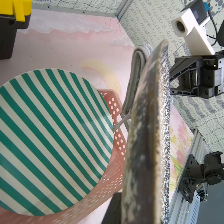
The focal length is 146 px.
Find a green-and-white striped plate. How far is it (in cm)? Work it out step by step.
Position in the image: (39, 144)
Opposite edges: (25, 72), (57, 212)
Size in pixels = sqrt((57 - 25)^2 + (212 - 72)^2) = 144 px
True size ≈ 24.1 cm
Distance = focal length * true size / size in pixels = 146 * 24.1 / 144 = 24.4 cm
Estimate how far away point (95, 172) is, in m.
0.34
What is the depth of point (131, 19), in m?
0.79
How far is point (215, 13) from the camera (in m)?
0.60
